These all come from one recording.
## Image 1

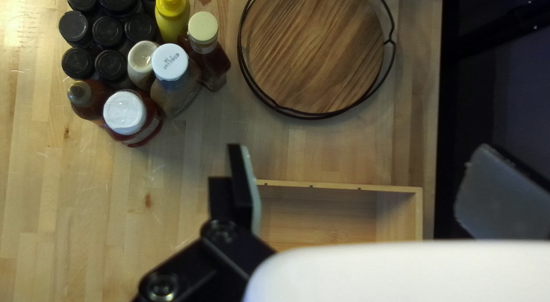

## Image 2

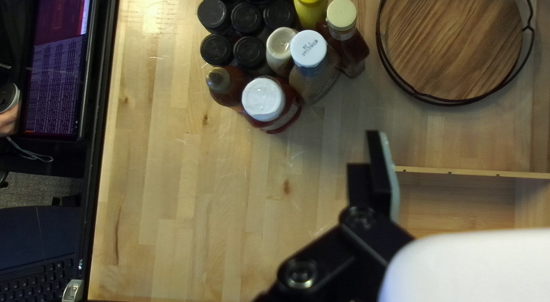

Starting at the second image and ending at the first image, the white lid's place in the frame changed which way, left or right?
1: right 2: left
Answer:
2
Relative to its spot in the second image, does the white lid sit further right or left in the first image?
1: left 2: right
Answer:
1
